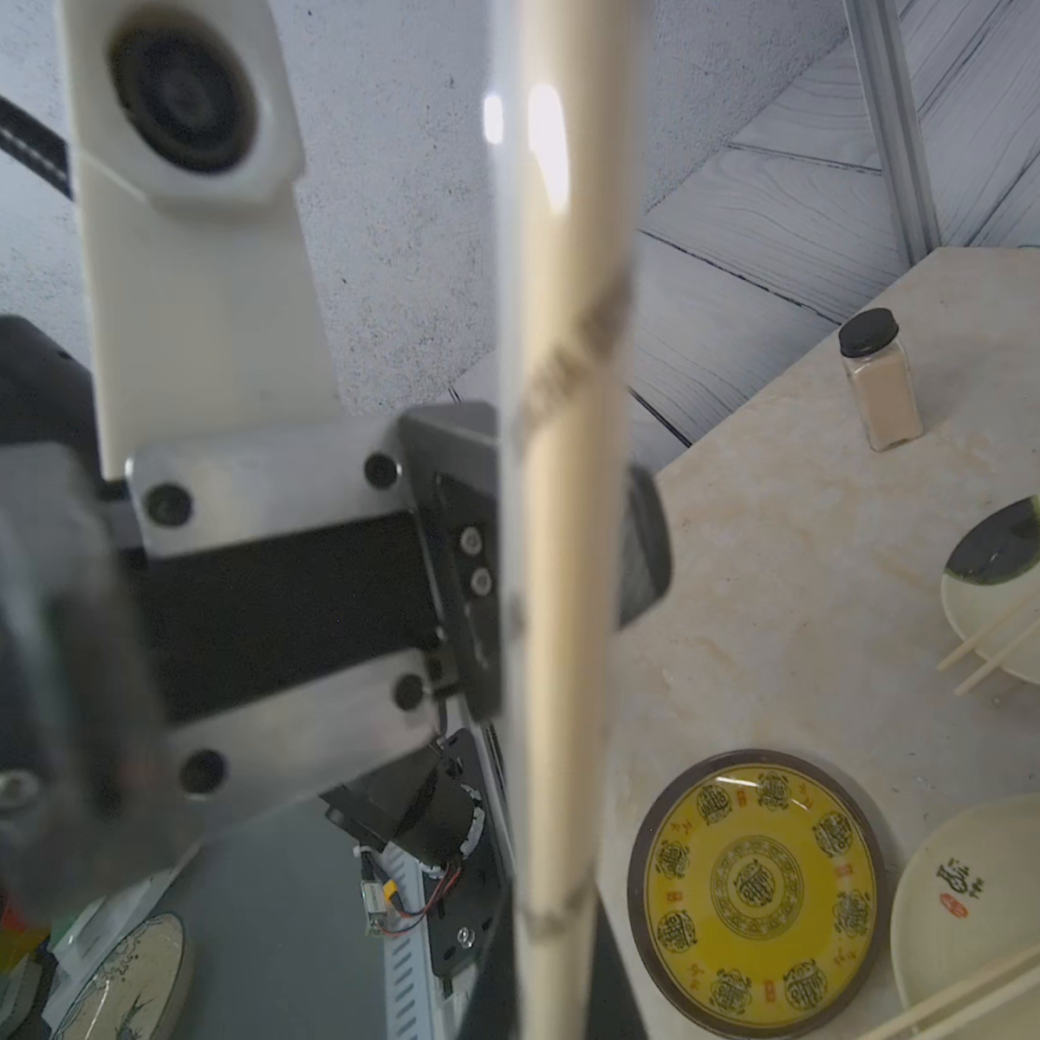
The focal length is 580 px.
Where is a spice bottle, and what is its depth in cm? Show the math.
Location: (874, 355)
Opposite edges: (861, 312), (900, 443)
Size in pixels = sqrt((900 - 861)^2 + (443 - 312)^2) = 137 px
Physical size: about 11.0 cm
Depth = focal length * physical size / size in pixels = 580 * 11.0 / 137 = 46.6 cm
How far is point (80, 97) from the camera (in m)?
0.089
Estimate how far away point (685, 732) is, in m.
0.439
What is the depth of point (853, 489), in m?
0.501
